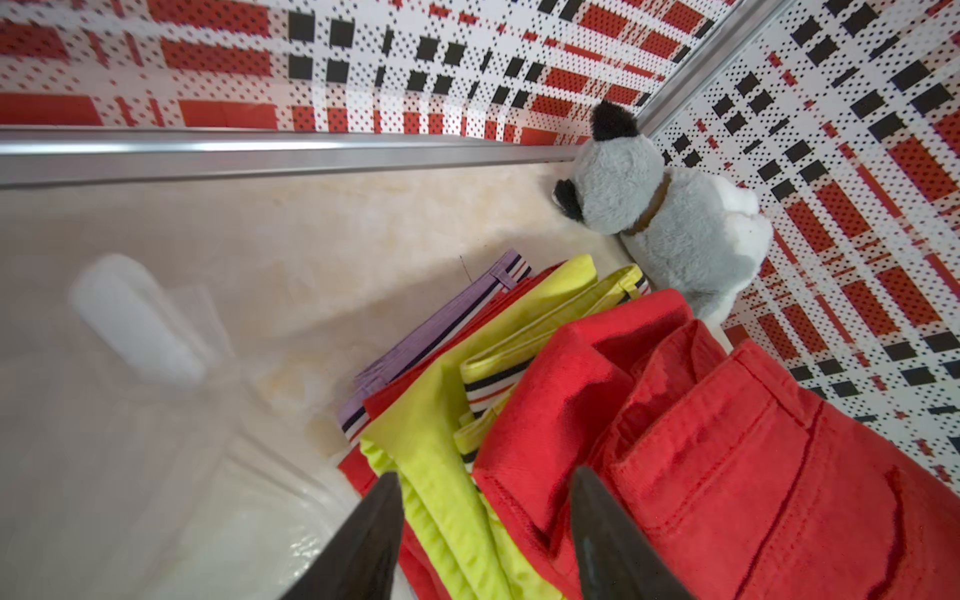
**Question:** Would the NumPy slice img[:, img.shape[1] // 2:] include the grey-white plush toy seen at (695, 232)?
**Answer:** Yes

**Question:** If a conveyor moved the grey-white plush toy seen at (695, 232) sideways until it reached the gripper, would it carry the grey-white plush toy seen at (695, 232) right or left in the camera image?
**Answer:** Left

